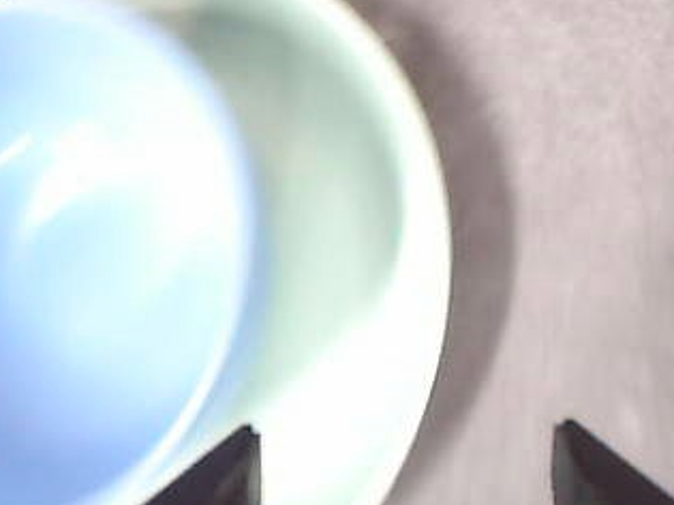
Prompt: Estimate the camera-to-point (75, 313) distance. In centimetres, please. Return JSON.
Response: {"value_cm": 27.9}

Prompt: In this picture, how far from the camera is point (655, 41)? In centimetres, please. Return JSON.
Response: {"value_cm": 24.5}

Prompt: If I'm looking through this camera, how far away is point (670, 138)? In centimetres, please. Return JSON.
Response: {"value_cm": 23.9}

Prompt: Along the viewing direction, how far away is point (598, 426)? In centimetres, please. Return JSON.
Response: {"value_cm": 23.4}

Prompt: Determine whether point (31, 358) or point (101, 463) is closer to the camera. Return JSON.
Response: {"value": "point (101, 463)"}

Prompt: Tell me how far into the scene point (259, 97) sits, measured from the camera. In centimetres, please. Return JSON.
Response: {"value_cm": 28.0}

